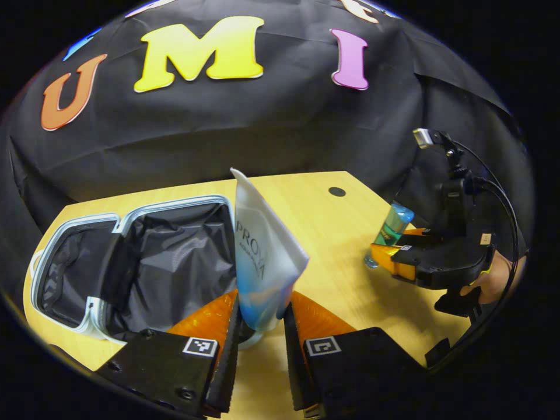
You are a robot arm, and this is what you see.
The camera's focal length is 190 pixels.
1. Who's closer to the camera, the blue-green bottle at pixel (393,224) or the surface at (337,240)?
That would be the blue-green bottle at pixel (393,224).
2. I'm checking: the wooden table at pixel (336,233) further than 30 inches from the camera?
no
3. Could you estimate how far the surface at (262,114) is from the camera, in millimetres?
It's roughly 453 millimetres from the lens.
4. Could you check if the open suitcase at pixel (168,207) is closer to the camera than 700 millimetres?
yes
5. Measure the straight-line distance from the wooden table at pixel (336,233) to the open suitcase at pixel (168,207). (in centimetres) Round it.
Somewhere around 36 centimetres.
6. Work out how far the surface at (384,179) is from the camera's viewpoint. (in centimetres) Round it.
The camera is 69 centimetres from the surface at (384,179).
